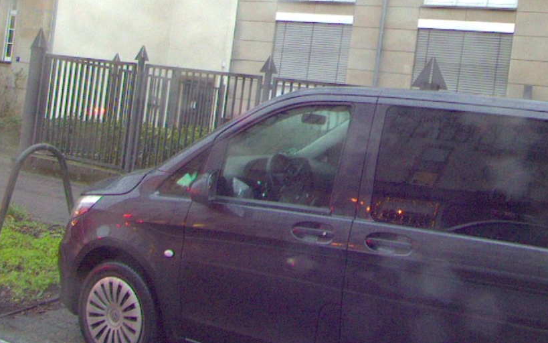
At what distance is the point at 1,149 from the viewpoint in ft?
57.4

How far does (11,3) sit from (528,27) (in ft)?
54.1

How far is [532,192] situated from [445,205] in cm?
39

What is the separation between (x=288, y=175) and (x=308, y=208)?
771mm

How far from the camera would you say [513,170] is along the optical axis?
297cm

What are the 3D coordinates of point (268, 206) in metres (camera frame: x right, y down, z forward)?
(-0.02, 0.18, 3.68)

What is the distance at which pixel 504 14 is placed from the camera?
528 inches

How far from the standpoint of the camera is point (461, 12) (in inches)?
547

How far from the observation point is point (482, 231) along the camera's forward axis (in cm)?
297

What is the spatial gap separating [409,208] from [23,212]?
540 cm

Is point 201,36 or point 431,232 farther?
point 201,36

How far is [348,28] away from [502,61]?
147 inches

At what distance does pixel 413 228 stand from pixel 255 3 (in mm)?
14315

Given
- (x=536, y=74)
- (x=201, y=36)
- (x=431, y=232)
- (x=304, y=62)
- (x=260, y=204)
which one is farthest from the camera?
(x=201, y=36)

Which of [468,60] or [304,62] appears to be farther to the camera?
[304,62]

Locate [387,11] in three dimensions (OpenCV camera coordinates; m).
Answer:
(2.61, -3.50, 14.74)

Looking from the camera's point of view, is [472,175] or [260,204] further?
[260,204]

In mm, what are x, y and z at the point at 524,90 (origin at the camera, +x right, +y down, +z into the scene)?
(5195, -1606, 13184)

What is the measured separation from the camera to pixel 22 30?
21399 mm

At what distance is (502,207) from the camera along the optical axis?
2901 millimetres

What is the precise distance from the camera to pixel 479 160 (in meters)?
3.03

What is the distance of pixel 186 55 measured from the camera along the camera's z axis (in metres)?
25.5

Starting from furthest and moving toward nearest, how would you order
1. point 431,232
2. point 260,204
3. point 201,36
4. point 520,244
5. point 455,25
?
1. point 201,36
2. point 455,25
3. point 260,204
4. point 431,232
5. point 520,244
